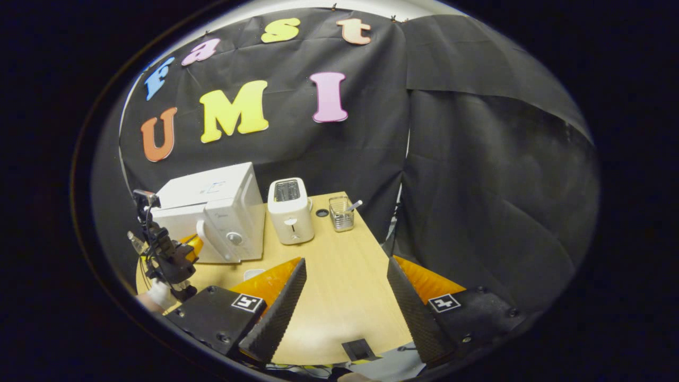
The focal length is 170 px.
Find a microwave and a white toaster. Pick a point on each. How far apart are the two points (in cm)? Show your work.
Microwave: at (212, 213), depth: about 32.6 cm
White toaster: at (289, 213), depth: about 48.4 cm
Offset in the image plane: about 16.0 cm
Depth offset = 48.4 - 32.6 = 15.8 cm
Straight-line distance = sqrt(offset in the image plane^2 + depth offset^2) = sqrt(16.0^2 + 15.8^2) = 22.5 cm
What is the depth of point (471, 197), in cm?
54.7
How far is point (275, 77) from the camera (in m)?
0.586
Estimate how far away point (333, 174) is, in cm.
91.0
